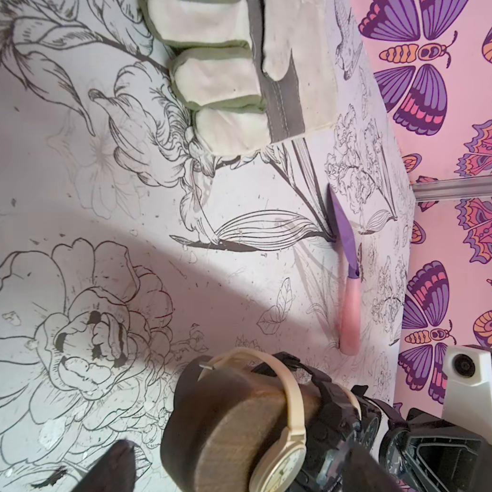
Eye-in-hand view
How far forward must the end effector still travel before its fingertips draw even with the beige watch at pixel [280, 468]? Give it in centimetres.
2.9 centimetres
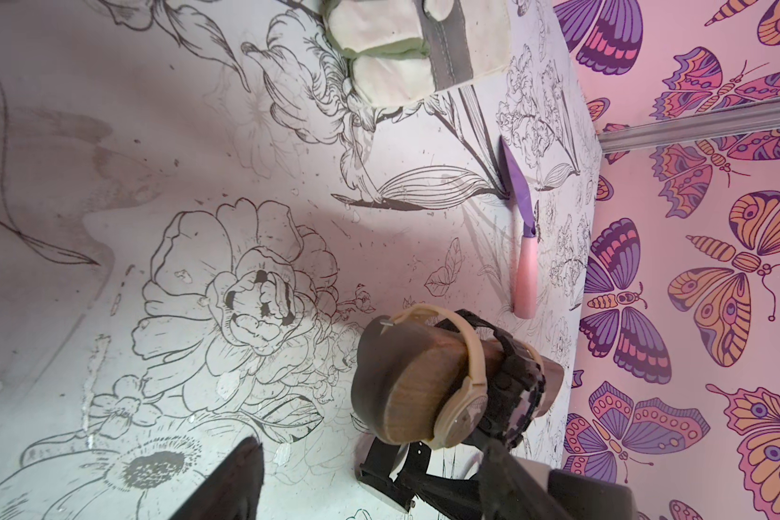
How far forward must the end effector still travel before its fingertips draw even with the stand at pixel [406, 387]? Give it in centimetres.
3.1 centimetres
